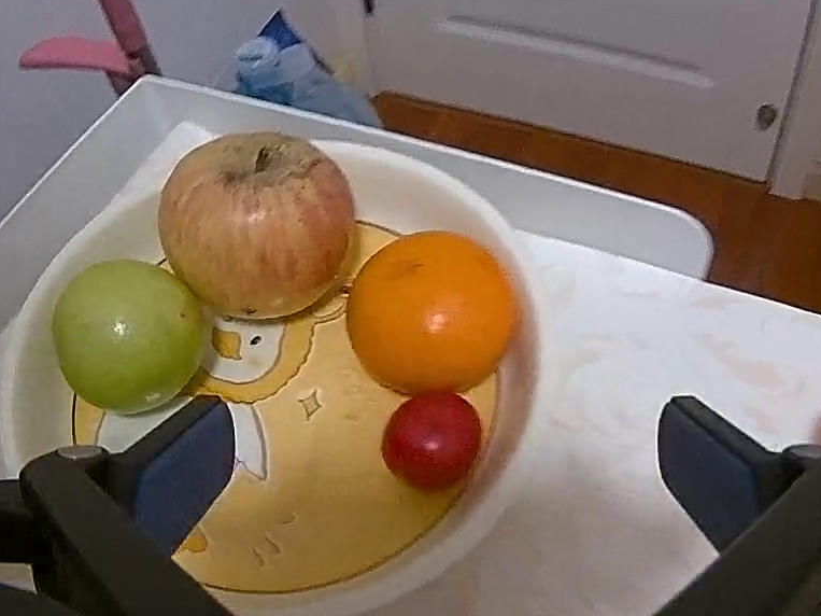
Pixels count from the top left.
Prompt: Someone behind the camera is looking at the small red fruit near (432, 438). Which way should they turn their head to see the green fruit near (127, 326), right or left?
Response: Left.

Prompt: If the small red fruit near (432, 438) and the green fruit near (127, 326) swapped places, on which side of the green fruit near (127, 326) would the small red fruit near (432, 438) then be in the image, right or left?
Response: Left.

